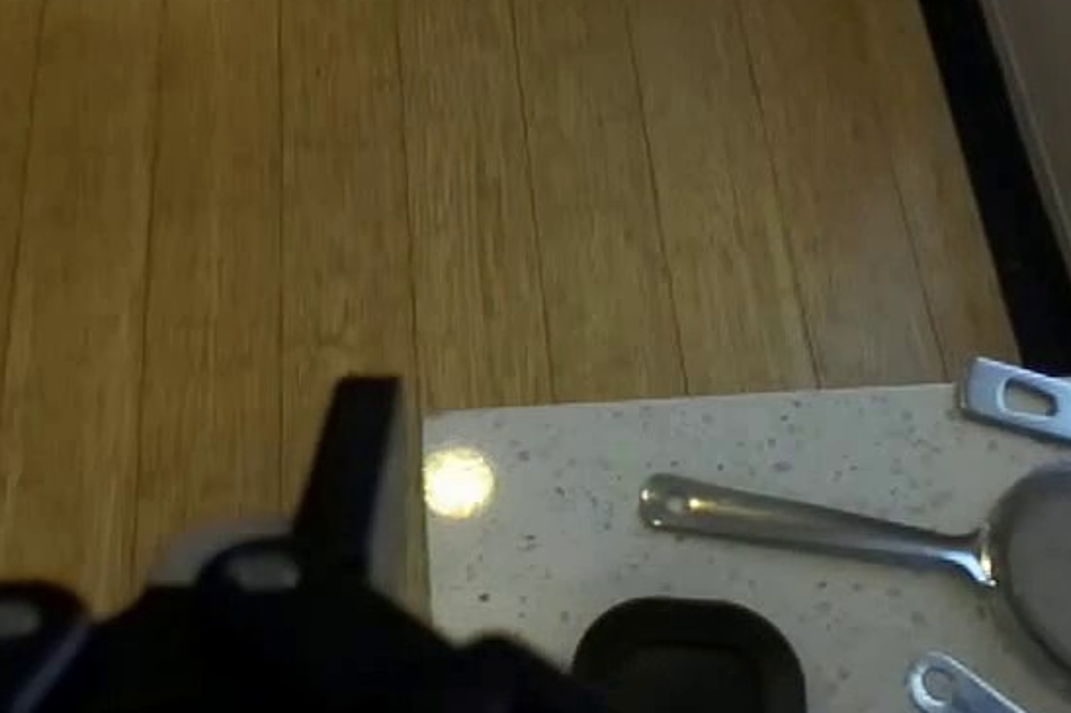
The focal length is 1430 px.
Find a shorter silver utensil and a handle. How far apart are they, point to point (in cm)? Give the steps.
Shorter silver utensil: pixel (952, 694), depth ≈ 39.9 cm
Handle: pixel (692, 508), depth ≈ 42.6 cm
Difference in the image plane ≈ 8.4 cm
Depth difference = 42.6 − 39.9 = 2.7 cm
Distance = √(difference in the image plane² + depth difference²) = √(8.4² + 2.7²) = 8.8 cm
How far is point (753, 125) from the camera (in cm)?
163.3
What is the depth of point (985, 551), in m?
0.422
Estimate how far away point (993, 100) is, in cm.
165.5
